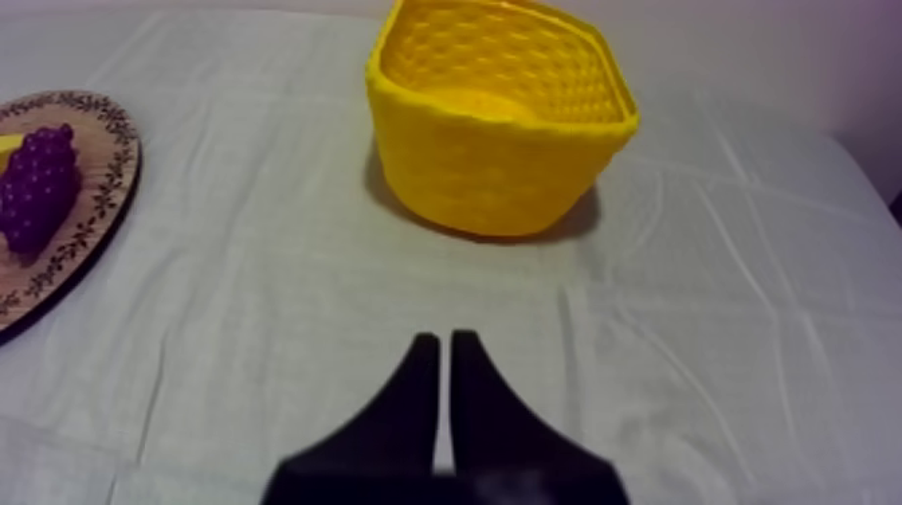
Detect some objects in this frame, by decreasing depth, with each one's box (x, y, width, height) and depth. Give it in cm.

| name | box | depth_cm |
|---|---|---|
| brown decorated plate | [0, 91, 141, 253] | 35.3 |
| yellow basket | [366, 0, 273, 236] | 28.2 |
| purple grape bunch | [0, 124, 82, 133] | 27.0 |

